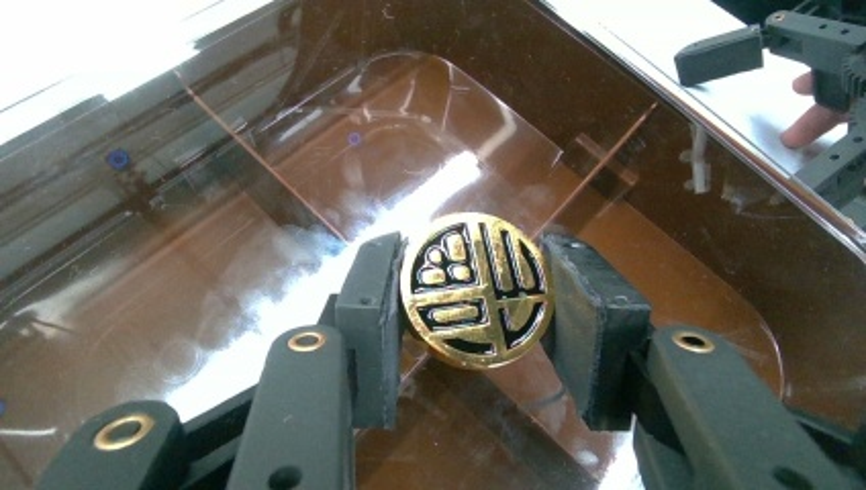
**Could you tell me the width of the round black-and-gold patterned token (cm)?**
3.2

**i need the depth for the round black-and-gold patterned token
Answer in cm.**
9.3

